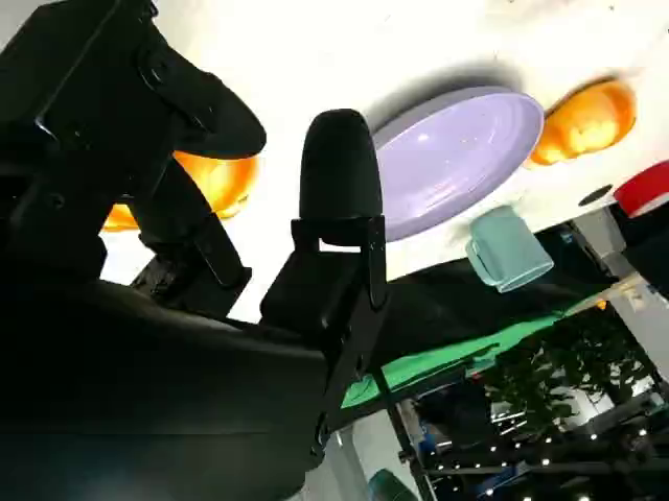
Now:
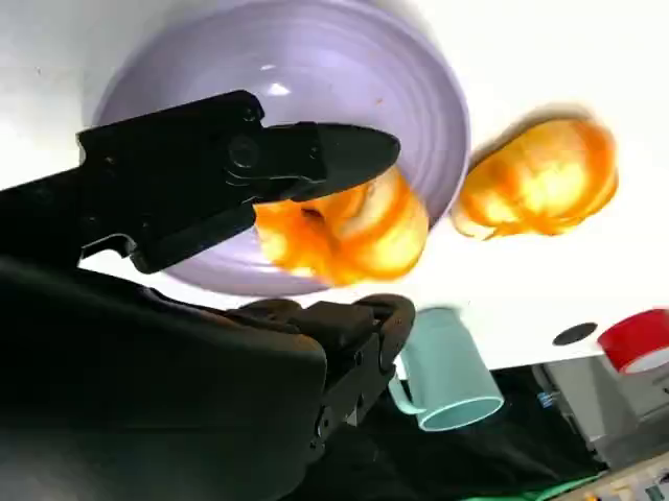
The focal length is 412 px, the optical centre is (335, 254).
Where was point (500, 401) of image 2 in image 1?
[551, 264]
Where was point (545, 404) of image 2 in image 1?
[565, 242]
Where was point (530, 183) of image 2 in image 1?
[577, 137]
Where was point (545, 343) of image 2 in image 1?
[572, 207]
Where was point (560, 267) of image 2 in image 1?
[588, 160]
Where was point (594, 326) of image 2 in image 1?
[610, 186]
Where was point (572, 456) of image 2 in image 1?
[592, 280]
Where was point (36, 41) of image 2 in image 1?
[300, 149]
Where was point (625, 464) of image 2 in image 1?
[630, 272]
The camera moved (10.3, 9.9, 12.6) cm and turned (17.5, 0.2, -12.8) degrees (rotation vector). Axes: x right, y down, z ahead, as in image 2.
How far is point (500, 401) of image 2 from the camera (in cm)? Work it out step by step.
Match in image 1: (551, 264)
Lens distortion: small
Without the rotation = (551, 264) rotated by (-17.5, -0.2, 12.8) degrees = (543, 447)
Disparity in y = 447 − 401 = 46 px
Pixels from centre = 447 − 254 = 193 px
Depth = (focal length × move down − pixels from centre × move ahead) ÷ disparity = (412 × 9.9 − 193 × 12.6) ÷ 46 = (4078.8 − 2431.8) ÷ 46 = 1647 ÷ 46 = 35.8 cm
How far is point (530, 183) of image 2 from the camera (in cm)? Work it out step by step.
Match in image 1: (577, 137)
Lens distortion: small
Without the rotation = (577, 137) rotated by (-17.5, -0.2, 12.8) degrees = (576, 320)
Disparity in y = 320 − 183 = 137 px
Pixels from centre = 320 − 254 = 66 px
Depth = (focal length × move down − pixels from centre × move ahead) ÷ disparity = (412 × 9.9 − 66 × 12.6) ÷ 137 = (4078.8 − 831.6) ÷ 137 = 3247.2 ÷ 137 = 23.7 cm
